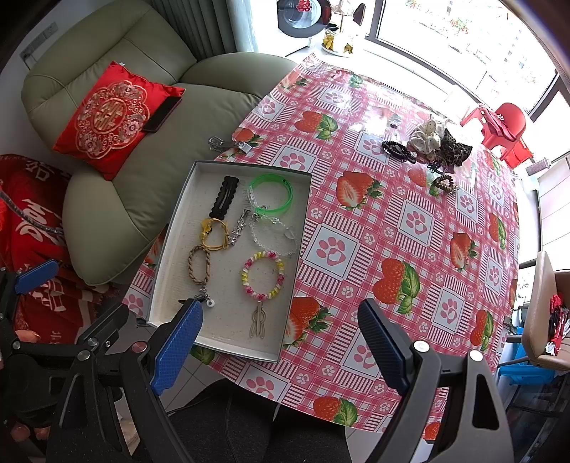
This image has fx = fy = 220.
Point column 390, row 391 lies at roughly 269 mm from the camera.
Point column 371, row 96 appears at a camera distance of 448 mm.
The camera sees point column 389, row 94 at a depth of 451 mm.
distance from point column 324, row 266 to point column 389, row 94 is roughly 521 mm
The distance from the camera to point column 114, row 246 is 462 mm.
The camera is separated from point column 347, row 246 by 341 mm.
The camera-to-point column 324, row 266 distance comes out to 334 mm.
